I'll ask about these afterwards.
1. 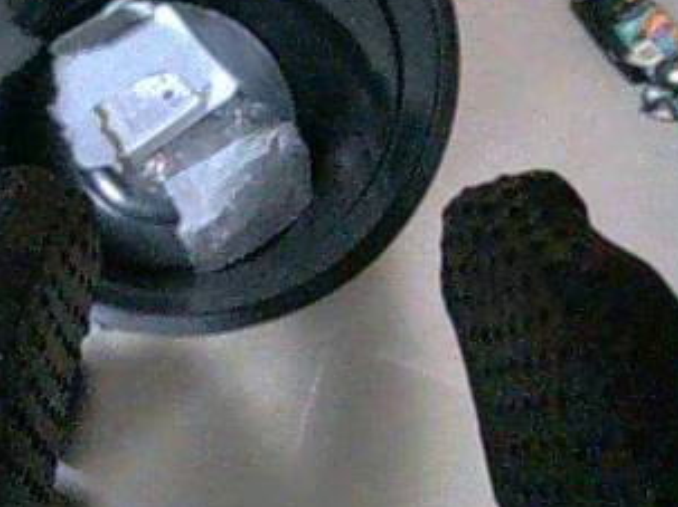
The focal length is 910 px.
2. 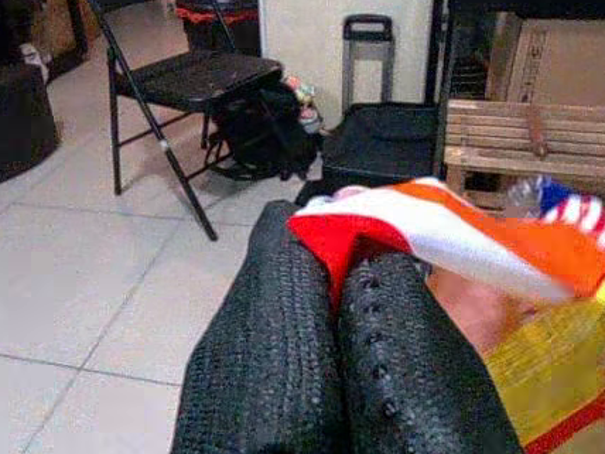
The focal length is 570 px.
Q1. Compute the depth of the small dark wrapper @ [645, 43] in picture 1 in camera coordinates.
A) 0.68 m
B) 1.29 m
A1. A)

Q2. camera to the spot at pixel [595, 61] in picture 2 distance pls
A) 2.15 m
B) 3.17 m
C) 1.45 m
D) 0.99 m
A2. D)

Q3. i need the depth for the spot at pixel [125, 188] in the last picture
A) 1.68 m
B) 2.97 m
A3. A)

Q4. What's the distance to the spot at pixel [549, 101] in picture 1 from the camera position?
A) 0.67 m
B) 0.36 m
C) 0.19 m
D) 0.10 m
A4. A)

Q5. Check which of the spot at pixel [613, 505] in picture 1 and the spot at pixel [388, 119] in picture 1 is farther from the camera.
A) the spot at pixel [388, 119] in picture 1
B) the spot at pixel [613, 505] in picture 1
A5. A)

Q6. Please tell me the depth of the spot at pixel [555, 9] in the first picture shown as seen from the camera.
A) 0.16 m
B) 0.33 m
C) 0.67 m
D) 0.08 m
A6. C)

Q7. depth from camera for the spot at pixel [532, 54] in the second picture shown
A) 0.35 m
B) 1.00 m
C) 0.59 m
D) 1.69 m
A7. B)

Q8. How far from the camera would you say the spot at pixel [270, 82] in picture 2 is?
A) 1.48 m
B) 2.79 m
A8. A)

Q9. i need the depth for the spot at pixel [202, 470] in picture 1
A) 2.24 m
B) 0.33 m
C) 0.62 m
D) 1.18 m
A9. C)

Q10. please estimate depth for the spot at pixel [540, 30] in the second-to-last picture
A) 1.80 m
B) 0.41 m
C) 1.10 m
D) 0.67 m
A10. D)

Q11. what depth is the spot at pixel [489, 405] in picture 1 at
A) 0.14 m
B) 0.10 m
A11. B)

